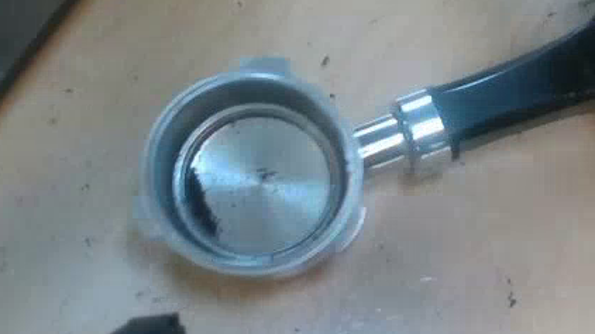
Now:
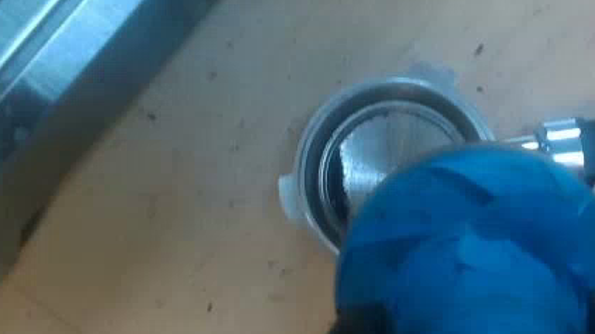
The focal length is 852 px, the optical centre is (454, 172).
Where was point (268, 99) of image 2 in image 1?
[115, 135]
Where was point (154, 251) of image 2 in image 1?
[6, 303]
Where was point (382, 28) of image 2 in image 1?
[224, 55]
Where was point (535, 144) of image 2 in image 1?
[392, 121]
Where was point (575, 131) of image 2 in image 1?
[428, 98]
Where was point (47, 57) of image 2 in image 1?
out of view
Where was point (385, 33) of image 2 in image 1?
[228, 59]
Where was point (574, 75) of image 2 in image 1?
[421, 70]
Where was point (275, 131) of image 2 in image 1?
[127, 164]
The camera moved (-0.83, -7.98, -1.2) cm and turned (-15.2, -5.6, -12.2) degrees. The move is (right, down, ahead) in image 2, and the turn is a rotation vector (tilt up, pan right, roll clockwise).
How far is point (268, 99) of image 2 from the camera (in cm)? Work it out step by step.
Same point in image 1: (115, 135)
Lens distortion: small
Without the rotation = (115, 135) rotated by (15.2, 5.6, 12.2) degrees = (231, -159)
Disparity in y = -159 − 99 = -258 px
Pixels from centre = -159 − 172 = -331 px
Depth = (focal length × move down − pixels from centre × move ahead) / disparity = (852 × (-7.98) − (-331) × (-1.2)) / (-258) = (-6798.96 − 397.2) / (-258) = -7196.16 / (-258) = 27.9 cm
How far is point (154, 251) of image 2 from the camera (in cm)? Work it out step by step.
Same point in image 1: (6, 303)
Lens distortion: small
Without the rotation = (6, 303) rotated by (15.2, 5.6, 12.2) degrees = (111, -9)
Disparity in y = -9 − 251 = -260 px
Pixels from centre = -9 − 172 = -181 px
Depth = (focal length × move down − pixels from centre × move ahead) / disparity = (852 × (-7.98) − (-181) × (-1.2)) / (-260) = (-6798.96 − 217.2) / (-260) = -7016.16 / (-260) = 27.0 cm
